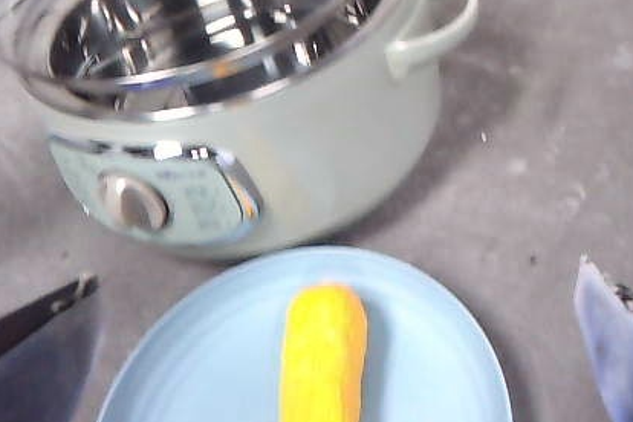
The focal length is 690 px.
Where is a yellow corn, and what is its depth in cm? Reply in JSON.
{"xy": [323, 358], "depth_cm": 33.7}
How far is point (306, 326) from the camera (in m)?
0.35
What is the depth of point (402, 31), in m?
0.36
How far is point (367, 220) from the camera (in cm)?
43.2
